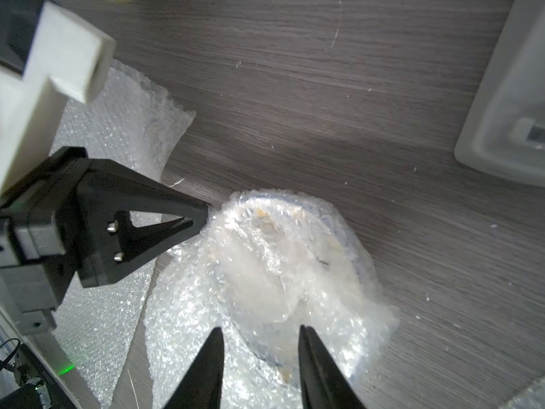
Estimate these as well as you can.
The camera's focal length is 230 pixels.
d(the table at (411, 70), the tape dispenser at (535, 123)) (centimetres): 7
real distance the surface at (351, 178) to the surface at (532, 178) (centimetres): 9
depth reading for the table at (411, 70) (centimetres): 15
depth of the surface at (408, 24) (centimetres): 15
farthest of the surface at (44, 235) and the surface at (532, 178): surface at (532, 178)
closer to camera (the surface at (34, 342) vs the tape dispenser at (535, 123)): tape dispenser at (535, 123)
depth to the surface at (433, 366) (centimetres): 16
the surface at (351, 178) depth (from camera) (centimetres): 17
